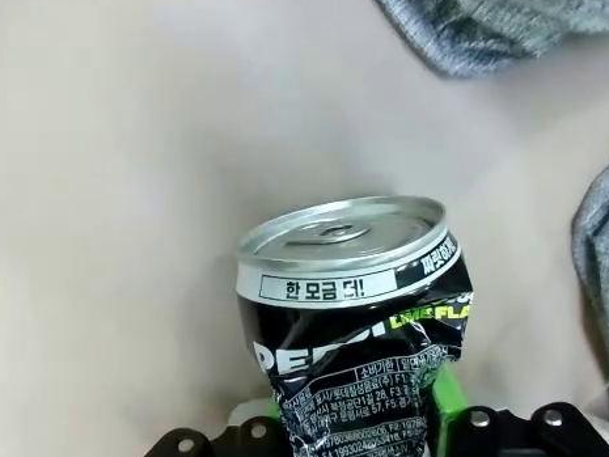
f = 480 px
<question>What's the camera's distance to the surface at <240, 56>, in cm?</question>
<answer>That's 14.2 cm.</answer>
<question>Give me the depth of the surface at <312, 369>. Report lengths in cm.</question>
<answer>The camera is 10.7 cm from the surface at <312, 369>.</answer>
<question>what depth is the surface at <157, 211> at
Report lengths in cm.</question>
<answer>Around 15.1 cm.</answer>
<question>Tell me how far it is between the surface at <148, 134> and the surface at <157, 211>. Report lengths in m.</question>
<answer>Close to 0.026 m.</answer>
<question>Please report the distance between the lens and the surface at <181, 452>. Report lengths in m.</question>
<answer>Around 0.103 m.</answer>
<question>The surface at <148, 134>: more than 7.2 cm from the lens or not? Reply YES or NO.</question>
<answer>YES.</answer>
